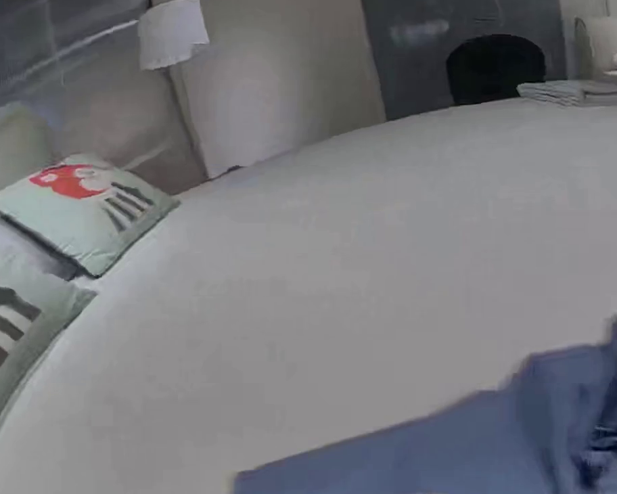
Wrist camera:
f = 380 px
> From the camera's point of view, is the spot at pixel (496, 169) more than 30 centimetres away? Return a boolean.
true
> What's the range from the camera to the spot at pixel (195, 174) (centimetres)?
269.6 centimetres
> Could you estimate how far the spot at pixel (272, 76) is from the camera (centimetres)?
261.6 centimetres
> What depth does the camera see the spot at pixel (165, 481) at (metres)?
0.208 metres
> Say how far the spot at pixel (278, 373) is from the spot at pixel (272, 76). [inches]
106.2 inches
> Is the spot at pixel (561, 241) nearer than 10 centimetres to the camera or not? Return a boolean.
false
